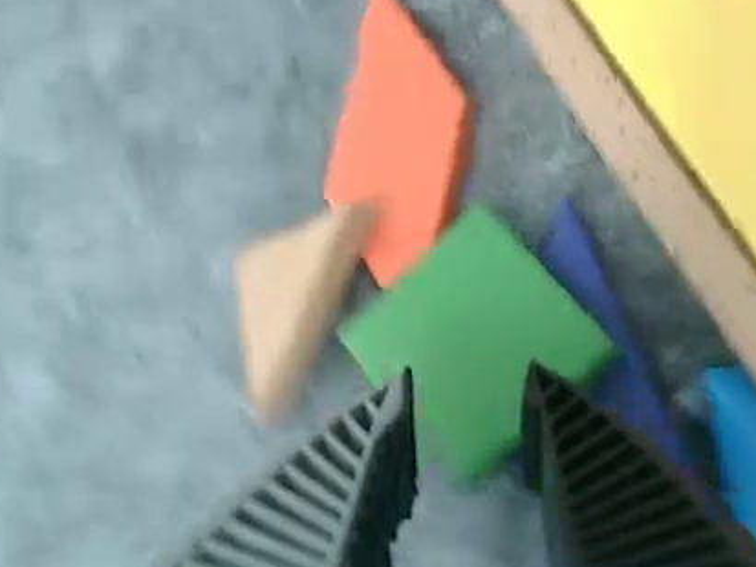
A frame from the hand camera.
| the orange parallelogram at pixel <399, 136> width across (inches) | 1 |
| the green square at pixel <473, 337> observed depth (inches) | 5 |
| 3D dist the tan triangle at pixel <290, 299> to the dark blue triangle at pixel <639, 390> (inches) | 3 |
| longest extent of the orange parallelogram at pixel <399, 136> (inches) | 2 |
